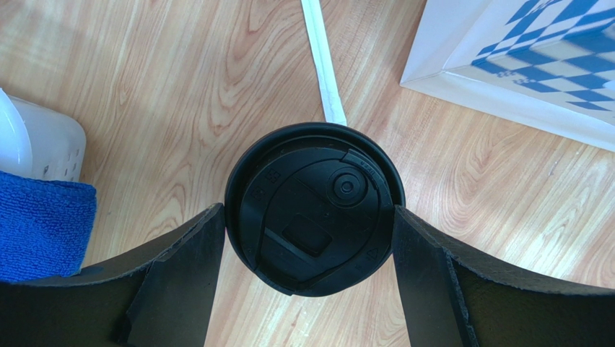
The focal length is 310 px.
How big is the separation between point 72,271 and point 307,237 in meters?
0.109

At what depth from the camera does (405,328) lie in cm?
28.0

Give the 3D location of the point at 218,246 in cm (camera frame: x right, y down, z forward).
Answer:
(-4.0, 3.0, 13.2)

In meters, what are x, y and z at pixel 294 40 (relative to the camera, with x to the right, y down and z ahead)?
(-0.013, -0.096, 0.220)

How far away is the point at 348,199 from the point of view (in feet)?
0.457

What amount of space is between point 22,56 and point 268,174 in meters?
0.219

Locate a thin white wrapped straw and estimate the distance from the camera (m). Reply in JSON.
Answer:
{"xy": [323, 65], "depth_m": 0.224}

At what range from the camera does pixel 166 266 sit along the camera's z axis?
8.6 cm

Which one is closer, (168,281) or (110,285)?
(110,285)

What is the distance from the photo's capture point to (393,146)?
0.240m

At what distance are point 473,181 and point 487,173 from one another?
13 millimetres

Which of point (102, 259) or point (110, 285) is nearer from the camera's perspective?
point (110, 285)

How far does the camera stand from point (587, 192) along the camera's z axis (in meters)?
0.253

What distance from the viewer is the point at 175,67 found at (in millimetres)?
222

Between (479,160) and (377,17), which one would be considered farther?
(479,160)

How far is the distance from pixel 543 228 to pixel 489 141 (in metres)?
0.093

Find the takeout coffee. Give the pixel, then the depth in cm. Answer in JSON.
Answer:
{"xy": [314, 205], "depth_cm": 13.9}

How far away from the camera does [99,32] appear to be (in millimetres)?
215

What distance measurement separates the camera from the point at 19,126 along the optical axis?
0.129 meters
